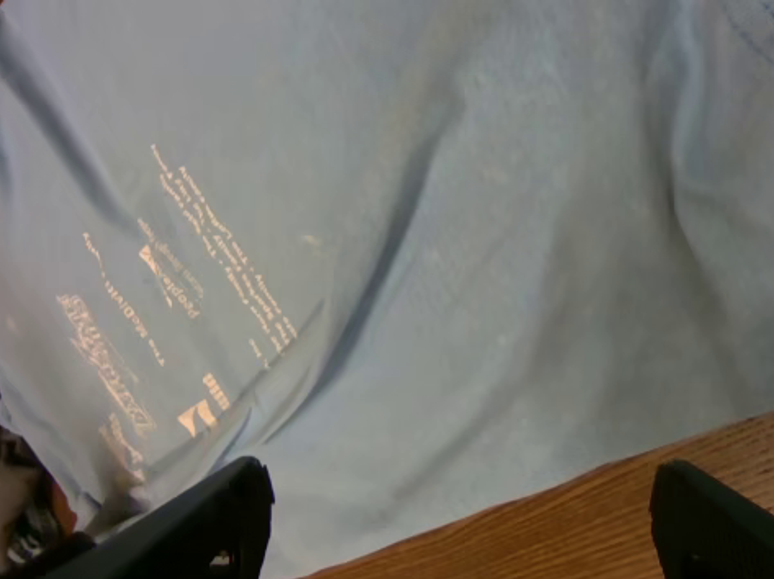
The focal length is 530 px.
Operator: What's the left/right, up/down, in/out move that gets the jaws onto the T-shirt at (514,215) (millimetres)? Roughly is fine.
Robot: right by 17, up by 22, forward by 96
